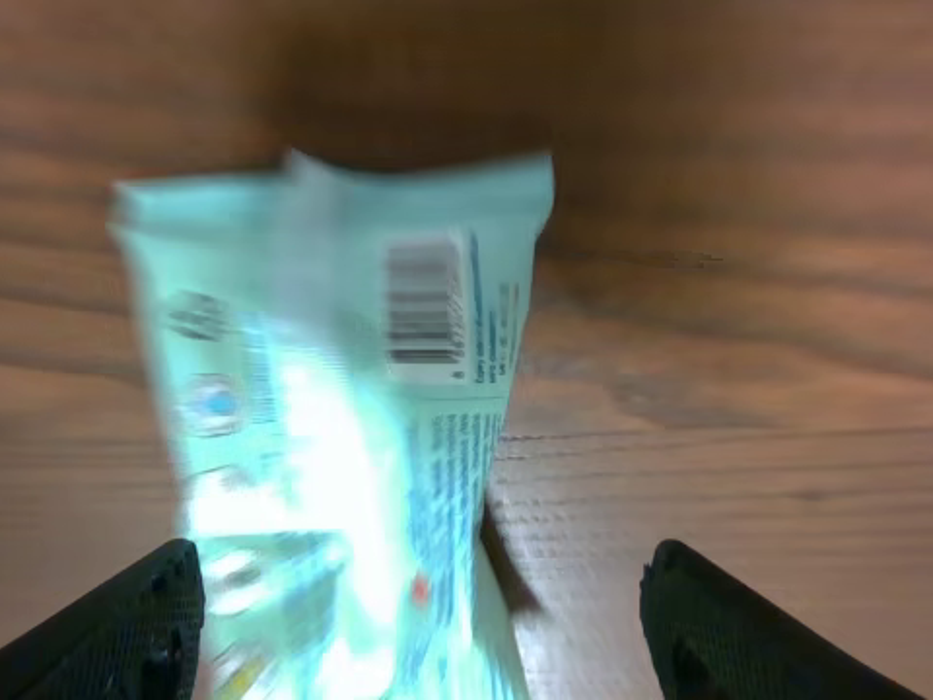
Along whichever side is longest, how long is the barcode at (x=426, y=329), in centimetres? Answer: 2.7 centimetres.
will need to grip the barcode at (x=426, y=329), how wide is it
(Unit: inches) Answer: 0.6 inches.
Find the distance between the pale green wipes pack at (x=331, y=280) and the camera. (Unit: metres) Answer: 0.121 metres.
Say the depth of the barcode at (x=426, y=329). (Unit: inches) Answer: 4.8 inches.
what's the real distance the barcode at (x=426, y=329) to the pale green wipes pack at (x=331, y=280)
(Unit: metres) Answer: 0.020 metres.
